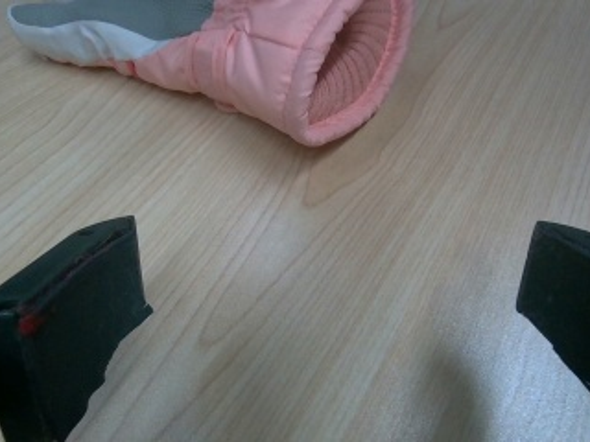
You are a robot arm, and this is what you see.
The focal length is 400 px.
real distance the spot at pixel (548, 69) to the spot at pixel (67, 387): 21 centimetres
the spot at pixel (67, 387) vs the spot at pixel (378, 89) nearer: the spot at pixel (67, 387)
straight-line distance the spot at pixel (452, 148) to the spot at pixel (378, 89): 4 centimetres
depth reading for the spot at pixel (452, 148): 16 centimetres
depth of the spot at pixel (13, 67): 21 centimetres
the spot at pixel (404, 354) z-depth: 11 centimetres
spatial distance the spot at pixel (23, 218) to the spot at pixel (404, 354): 15 centimetres
